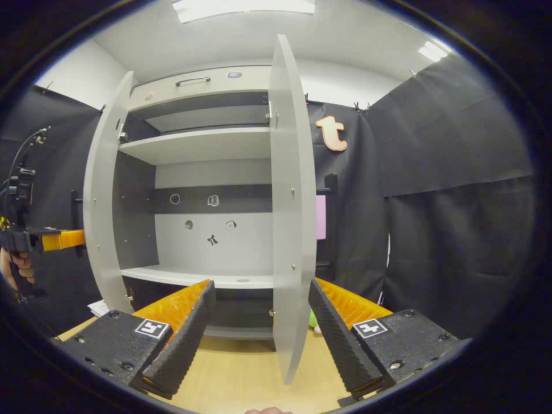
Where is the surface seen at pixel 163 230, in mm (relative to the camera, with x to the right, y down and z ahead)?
(-472, 112, 663)

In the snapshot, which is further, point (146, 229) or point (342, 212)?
point (342, 212)

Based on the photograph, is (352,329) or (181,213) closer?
(352,329)

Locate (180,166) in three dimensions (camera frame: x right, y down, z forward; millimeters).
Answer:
(-392, -195, 677)

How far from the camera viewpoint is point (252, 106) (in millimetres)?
522

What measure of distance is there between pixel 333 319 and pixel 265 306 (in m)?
0.569

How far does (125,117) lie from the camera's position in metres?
0.377

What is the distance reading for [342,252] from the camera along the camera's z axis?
39.33 inches

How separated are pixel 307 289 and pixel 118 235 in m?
0.564

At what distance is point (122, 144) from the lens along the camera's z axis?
387mm

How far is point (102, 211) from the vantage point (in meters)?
0.333

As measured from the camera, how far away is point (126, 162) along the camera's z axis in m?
0.445

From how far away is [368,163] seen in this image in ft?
3.359

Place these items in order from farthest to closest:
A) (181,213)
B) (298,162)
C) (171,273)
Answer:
(181,213)
(171,273)
(298,162)

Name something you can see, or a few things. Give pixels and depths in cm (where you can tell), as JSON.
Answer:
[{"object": "shelves", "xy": [201, 144], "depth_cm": 47.1}, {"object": "cabinet", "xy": [213, 190], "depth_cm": 69.7}, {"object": "floor", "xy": [236, 374]}]

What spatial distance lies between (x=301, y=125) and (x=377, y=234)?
106.0 cm

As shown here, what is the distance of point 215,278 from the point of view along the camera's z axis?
19.67 inches

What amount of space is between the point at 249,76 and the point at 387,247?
1.218m
